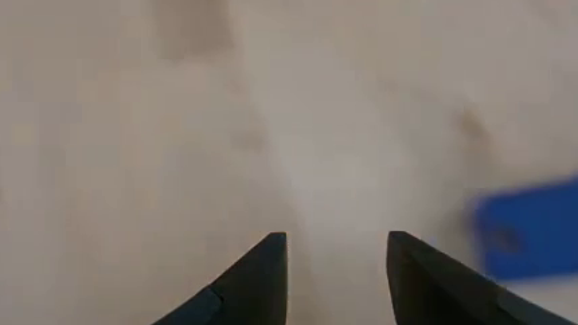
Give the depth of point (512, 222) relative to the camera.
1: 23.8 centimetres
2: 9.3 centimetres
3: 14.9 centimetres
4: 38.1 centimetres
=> 3
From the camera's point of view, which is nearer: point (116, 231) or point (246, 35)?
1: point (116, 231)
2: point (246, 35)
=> 1
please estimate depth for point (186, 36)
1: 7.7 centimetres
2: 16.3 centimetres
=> 2
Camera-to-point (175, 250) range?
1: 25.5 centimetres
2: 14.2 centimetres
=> 2
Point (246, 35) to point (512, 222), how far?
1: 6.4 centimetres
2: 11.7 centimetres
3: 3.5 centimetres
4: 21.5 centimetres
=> 2
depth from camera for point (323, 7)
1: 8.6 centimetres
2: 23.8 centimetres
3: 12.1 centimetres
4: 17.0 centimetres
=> 4
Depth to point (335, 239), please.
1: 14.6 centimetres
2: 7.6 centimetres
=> 1
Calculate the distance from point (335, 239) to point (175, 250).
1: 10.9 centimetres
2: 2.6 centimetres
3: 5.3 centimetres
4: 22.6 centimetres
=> 3
